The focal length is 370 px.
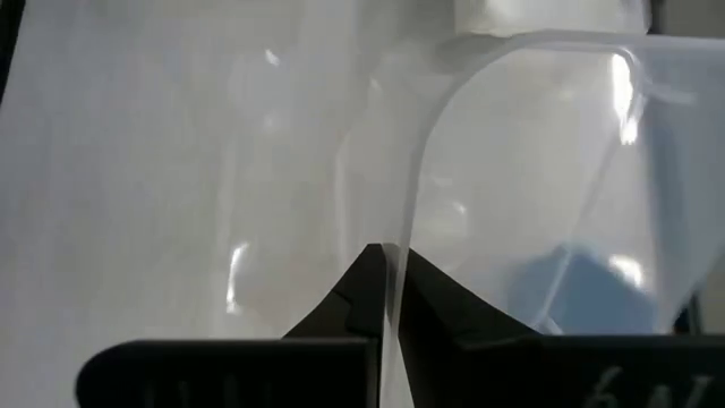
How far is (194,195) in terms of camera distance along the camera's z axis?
0.349 metres

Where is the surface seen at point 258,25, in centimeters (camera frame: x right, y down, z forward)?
(-10.8, -18.8, 39.0)

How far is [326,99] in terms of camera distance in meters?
0.393

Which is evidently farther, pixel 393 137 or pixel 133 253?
pixel 393 137

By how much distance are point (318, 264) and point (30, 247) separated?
0.816 feet

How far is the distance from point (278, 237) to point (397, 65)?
23.2 centimetres

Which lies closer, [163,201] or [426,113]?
[163,201]

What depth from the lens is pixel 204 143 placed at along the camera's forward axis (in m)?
0.359

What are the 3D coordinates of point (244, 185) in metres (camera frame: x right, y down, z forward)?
(-0.114, -0.017, 0.361)

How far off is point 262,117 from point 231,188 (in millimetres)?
79

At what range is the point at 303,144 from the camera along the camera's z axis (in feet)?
1.246

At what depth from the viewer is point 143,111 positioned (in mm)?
351

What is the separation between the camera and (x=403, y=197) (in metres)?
0.392

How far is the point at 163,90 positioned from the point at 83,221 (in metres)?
0.142

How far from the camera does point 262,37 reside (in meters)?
0.388

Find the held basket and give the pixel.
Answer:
(573, 289)

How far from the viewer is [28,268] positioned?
1.019 ft
